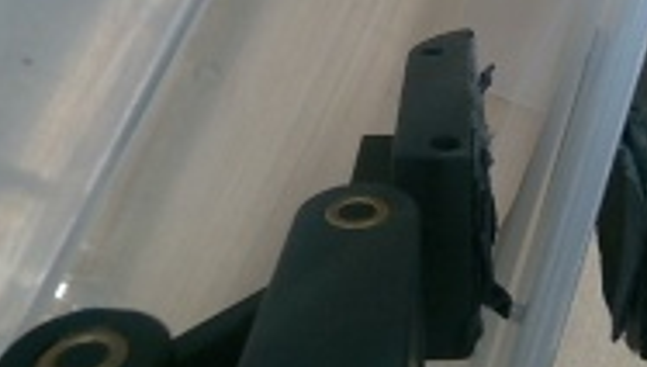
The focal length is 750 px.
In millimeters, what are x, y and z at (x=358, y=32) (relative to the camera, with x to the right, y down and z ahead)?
(8, -35, 176)

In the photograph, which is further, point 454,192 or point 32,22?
point 32,22

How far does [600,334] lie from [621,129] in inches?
3.89

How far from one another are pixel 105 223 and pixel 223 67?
0.042 m

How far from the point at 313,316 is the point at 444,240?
19mm

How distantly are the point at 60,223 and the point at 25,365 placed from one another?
4.54 inches

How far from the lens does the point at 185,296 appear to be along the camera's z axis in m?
0.169

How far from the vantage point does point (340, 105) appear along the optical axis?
17.4 centimetres

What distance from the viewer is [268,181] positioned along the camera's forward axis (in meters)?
0.172

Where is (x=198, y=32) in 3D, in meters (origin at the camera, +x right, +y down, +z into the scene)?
(-0.028, -0.035, 0.181)

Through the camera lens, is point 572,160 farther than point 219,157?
No

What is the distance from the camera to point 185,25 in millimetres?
181

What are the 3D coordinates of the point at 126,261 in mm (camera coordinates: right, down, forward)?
(-40, 16, 172)

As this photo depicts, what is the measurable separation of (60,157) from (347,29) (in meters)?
0.069

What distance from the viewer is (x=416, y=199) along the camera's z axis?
0.240 feet

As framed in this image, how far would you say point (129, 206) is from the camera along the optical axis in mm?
175

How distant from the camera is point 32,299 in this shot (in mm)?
173

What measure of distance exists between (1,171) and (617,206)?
142 mm

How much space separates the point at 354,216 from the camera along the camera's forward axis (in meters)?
0.072

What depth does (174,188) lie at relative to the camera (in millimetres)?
174
